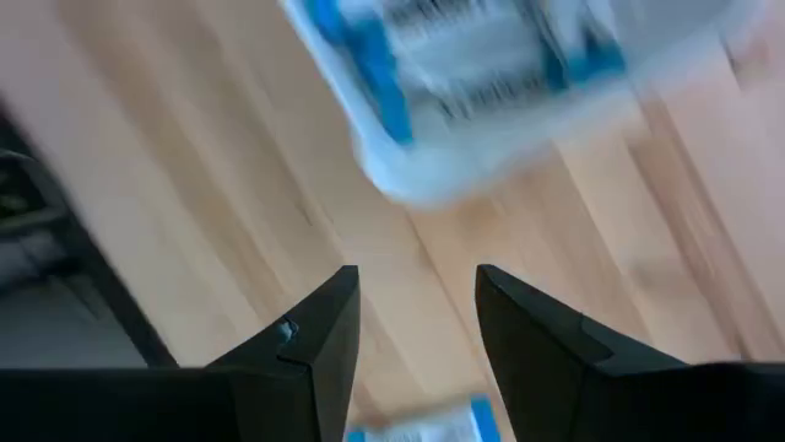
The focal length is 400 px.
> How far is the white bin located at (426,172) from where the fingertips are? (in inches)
2.6 inches
